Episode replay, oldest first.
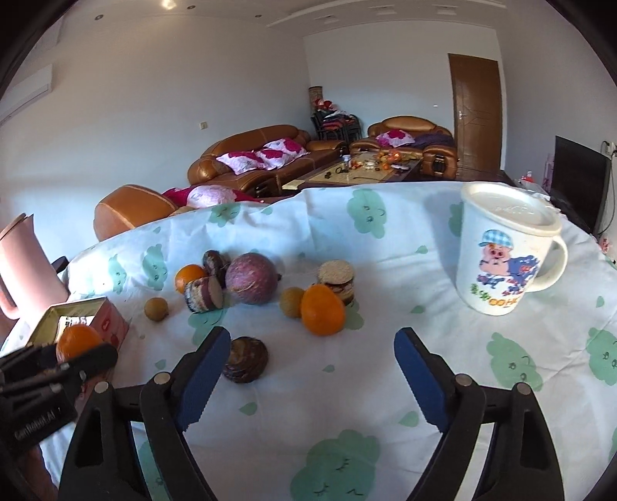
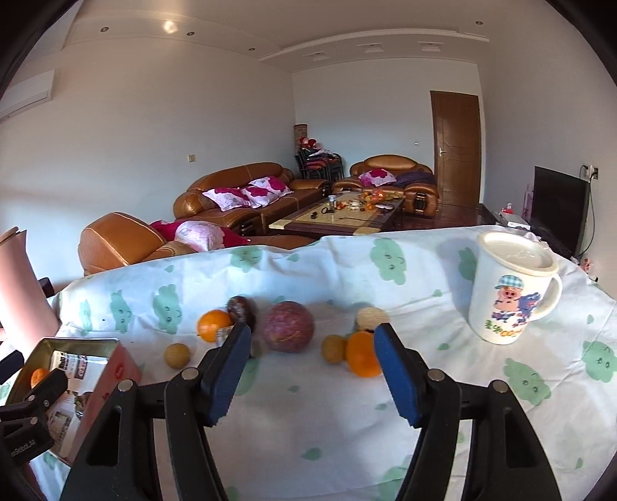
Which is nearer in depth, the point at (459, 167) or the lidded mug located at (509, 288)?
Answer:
The lidded mug located at (509, 288).
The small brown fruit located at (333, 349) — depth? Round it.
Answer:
Roughly 8 inches.
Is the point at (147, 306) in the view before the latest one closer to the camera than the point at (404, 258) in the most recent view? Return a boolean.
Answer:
True
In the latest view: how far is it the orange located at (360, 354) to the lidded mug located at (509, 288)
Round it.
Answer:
Roughly 6 inches.
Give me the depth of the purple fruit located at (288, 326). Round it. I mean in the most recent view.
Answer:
Roughly 8 inches.
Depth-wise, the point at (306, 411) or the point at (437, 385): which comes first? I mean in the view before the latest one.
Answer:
The point at (437, 385).
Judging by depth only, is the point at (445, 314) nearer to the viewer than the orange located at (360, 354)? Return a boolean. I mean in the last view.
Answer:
False
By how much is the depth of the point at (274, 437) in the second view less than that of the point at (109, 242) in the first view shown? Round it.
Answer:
6 inches.
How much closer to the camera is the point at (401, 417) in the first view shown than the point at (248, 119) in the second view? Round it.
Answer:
114 inches.
